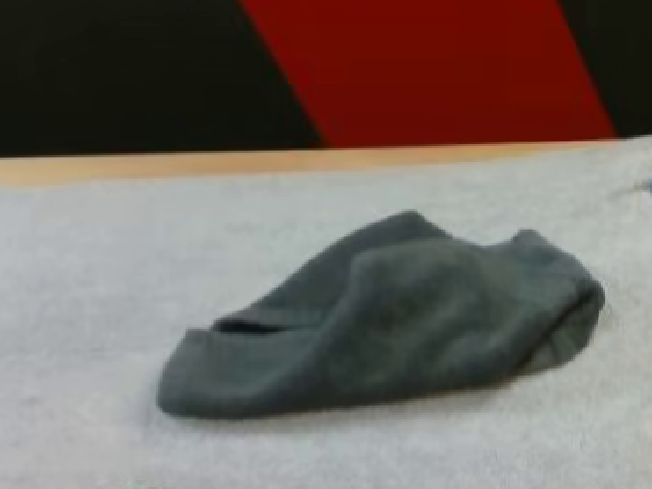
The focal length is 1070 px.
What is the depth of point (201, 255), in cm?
68.5
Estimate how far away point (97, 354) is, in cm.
61.3
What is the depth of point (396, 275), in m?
0.587
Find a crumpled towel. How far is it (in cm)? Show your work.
Position in the image: (383, 315)
Edge pixels: (183, 340), (593, 276)
Apparent span = √((593 - 183)² + (340 - 276)²) = 415 px
True span ≈ 23.2 cm
Depth = focal length × true span / apparent span = 1070 × 23.2 / 415 = 59.8 cm
